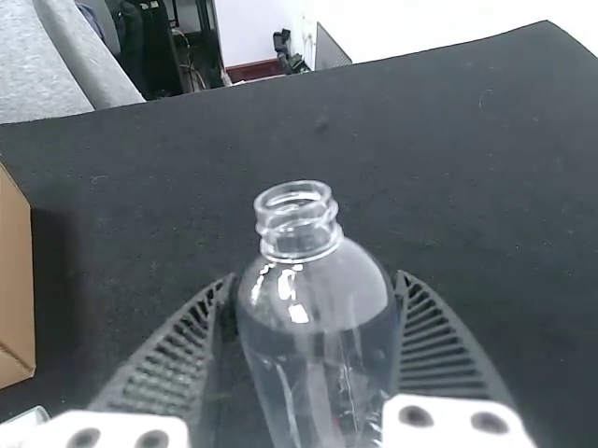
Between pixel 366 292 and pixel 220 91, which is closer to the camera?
pixel 366 292

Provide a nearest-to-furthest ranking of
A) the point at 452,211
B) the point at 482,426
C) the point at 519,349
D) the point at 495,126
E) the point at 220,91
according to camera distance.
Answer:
the point at 482,426, the point at 519,349, the point at 452,211, the point at 495,126, the point at 220,91

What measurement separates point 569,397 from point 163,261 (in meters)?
0.249

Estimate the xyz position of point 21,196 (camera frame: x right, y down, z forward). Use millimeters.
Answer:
(-201, -16, 313)

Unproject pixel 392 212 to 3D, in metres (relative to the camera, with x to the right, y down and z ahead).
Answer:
(0.071, -0.004, 0.305)

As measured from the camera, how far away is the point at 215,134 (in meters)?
0.376

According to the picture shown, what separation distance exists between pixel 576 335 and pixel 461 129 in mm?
186

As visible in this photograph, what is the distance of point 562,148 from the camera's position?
335 millimetres

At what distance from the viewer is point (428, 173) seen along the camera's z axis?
1.075 ft

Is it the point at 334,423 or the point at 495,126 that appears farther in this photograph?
the point at 495,126

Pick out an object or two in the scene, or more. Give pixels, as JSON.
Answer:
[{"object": "box", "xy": [9, 281]}, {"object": "upright clear bottle", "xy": [307, 290]}]

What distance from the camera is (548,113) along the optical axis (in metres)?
0.365

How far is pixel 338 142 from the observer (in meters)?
0.359

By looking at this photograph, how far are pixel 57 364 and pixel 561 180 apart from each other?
359 millimetres

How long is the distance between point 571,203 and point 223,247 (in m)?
0.246

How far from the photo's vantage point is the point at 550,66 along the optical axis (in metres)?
0.410

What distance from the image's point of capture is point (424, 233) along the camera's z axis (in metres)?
0.290

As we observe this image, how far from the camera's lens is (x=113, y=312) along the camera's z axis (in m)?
0.266
